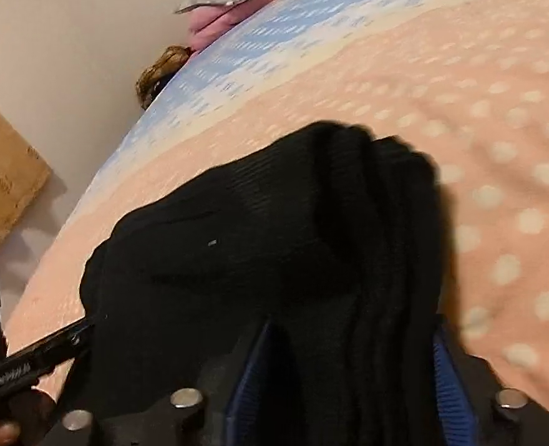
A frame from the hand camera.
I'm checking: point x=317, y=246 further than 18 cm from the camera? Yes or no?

No.

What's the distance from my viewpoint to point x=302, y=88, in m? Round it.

Looks like 0.32 m.

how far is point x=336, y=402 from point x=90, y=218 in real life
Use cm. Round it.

Around 69 cm, point to point.

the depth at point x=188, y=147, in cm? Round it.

Around 51 cm.

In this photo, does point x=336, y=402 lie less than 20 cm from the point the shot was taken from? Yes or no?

Yes.

